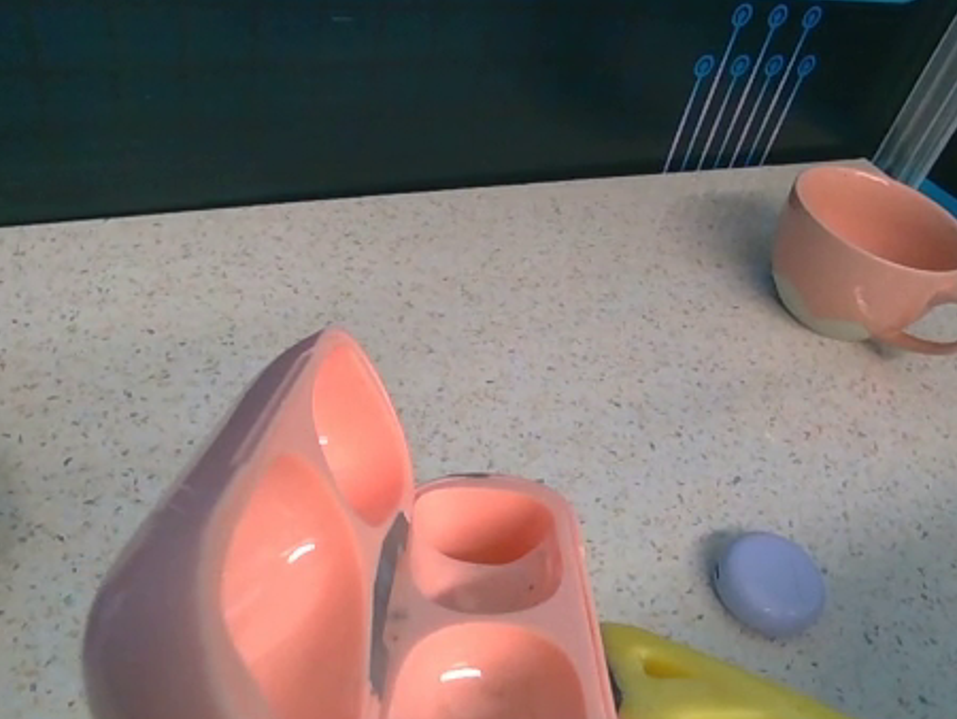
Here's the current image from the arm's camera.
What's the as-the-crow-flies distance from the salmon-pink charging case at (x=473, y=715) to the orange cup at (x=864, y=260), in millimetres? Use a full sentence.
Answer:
The real-world distance between the salmon-pink charging case at (x=473, y=715) and the orange cup at (x=864, y=260) is approximately 477 mm.
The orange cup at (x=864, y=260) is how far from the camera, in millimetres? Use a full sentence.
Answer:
The estimated depth of the orange cup at (x=864, y=260) from the camera is 480 mm.
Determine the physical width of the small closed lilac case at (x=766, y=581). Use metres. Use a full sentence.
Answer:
The small closed lilac case at (x=766, y=581) has a width of 0.047 m.
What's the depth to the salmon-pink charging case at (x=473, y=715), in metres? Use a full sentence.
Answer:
Relative to the camera, the salmon-pink charging case at (x=473, y=715) sits at a depth of 0.072 m.
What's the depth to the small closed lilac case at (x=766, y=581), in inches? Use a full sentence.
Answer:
The distance between the lens and the small closed lilac case at (x=766, y=581) is 14.4 in.
